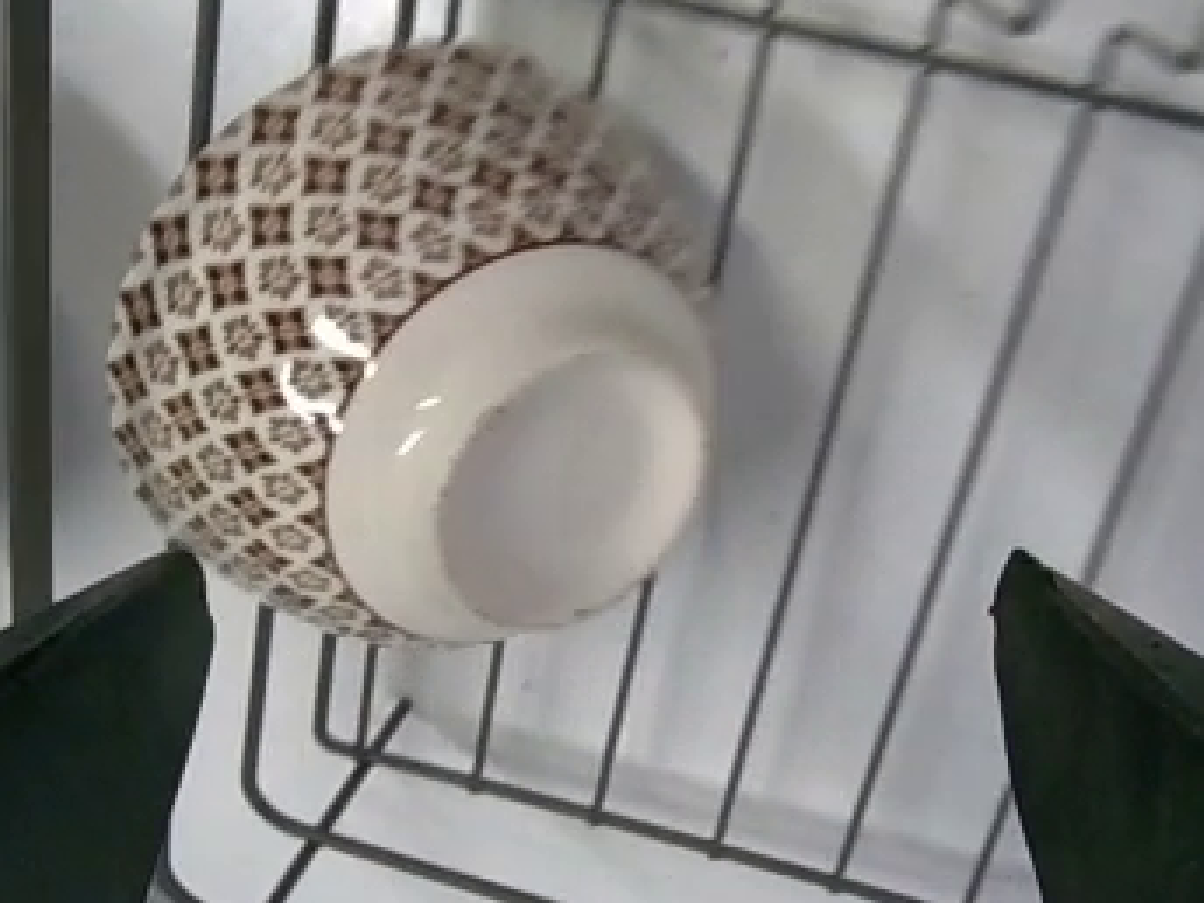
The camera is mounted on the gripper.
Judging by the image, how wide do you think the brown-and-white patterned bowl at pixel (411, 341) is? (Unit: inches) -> 4 inches
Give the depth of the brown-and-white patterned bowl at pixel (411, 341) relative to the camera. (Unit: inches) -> 8 inches
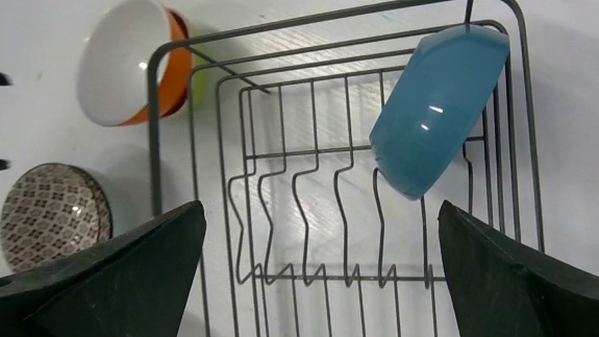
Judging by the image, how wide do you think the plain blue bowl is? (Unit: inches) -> 2 inches
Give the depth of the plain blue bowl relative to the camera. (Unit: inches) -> 8 inches
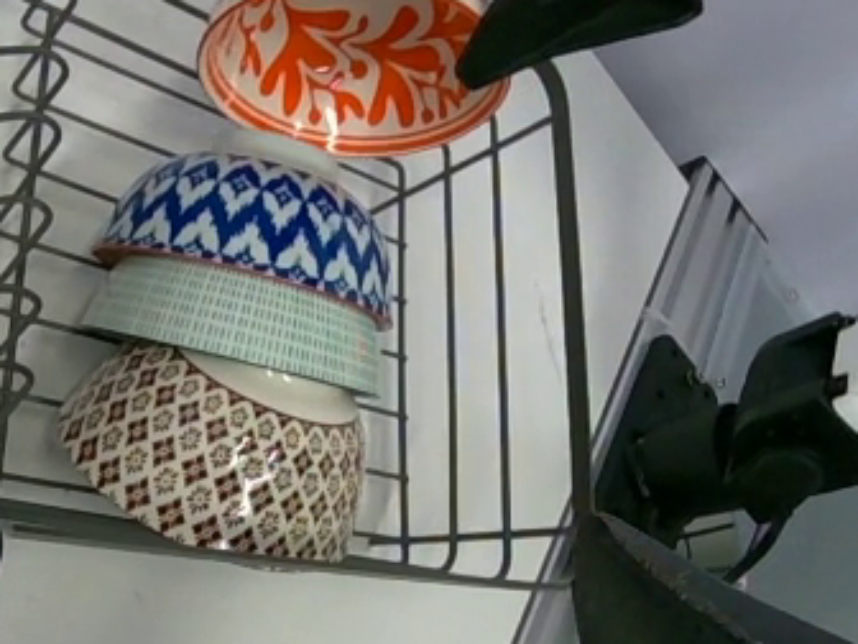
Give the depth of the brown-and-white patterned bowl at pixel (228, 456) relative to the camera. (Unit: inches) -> 12 inches
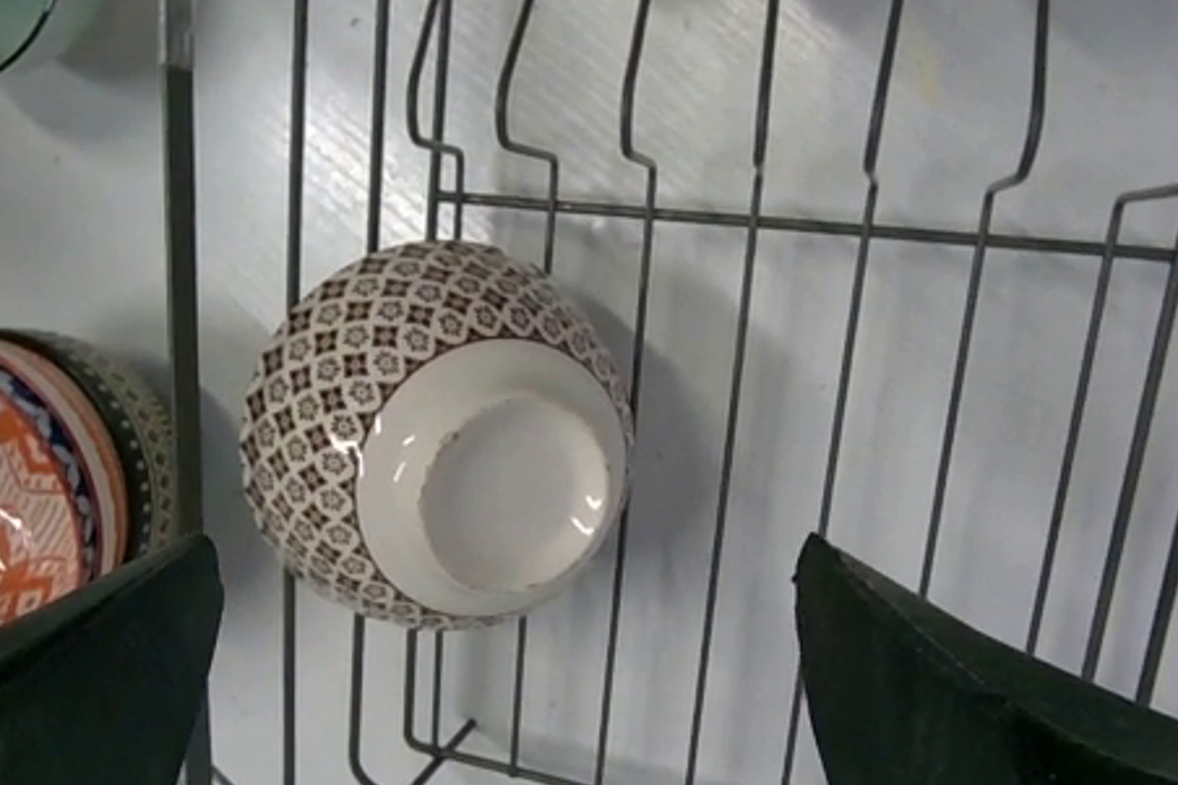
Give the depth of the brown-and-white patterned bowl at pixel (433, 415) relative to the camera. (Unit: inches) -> 9 inches
